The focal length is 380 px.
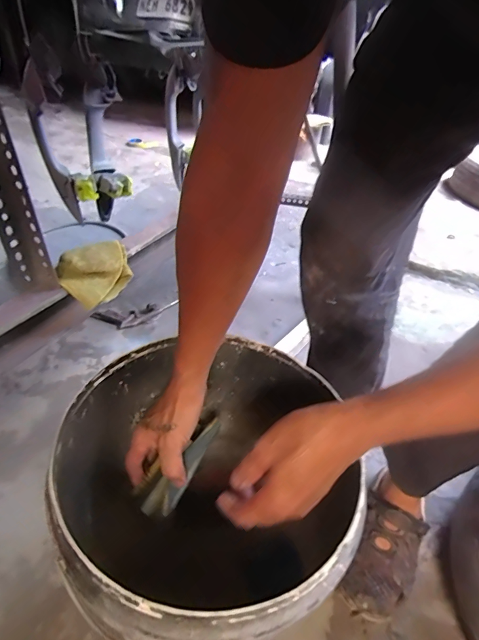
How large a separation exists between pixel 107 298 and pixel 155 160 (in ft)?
5.242

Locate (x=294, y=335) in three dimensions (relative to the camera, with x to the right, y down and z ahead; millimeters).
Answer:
(148, 43, 1019)

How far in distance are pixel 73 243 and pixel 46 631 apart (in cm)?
136.9

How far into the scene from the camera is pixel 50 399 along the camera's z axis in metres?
0.869

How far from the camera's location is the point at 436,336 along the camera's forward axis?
3.689 ft

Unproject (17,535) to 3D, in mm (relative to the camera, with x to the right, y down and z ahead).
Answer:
(-377, 367, 649)

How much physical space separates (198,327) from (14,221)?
336 mm

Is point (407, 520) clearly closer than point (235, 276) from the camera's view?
No

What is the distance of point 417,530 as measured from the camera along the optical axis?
62.5 cm

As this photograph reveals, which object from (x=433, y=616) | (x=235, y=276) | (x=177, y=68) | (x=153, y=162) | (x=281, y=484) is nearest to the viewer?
(x=281, y=484)

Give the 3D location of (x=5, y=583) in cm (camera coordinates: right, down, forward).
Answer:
(-36.1, 40.5, 58.8)

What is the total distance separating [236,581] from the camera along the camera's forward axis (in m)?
0.465

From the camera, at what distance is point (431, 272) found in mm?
1355

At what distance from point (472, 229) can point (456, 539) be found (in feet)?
4.888

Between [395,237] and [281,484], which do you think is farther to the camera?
[395,237]

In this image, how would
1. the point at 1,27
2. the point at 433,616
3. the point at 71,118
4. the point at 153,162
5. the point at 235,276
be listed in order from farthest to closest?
the point at 71,118, the point at 153,162, the point at 433,616, the point at 1,27, the point at 235,276

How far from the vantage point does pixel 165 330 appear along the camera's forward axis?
1.094m

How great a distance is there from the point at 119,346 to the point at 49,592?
0.562 m

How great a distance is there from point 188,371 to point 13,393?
0.671 metres

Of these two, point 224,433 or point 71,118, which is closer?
point 224,433

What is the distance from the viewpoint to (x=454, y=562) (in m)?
0.609

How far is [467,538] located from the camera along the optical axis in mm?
588

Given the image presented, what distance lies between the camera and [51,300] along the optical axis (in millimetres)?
566
